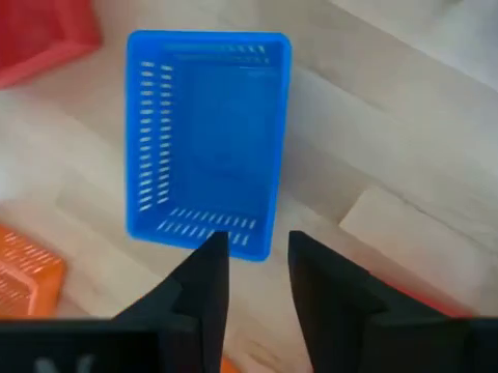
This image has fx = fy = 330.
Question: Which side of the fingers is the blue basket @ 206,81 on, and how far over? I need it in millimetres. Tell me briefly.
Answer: Probably 30 mm left.

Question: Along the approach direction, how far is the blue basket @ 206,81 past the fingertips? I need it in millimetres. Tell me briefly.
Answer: Still 195 mm.

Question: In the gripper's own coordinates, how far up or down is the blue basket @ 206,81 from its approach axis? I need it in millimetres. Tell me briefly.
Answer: Go 40 mm up.

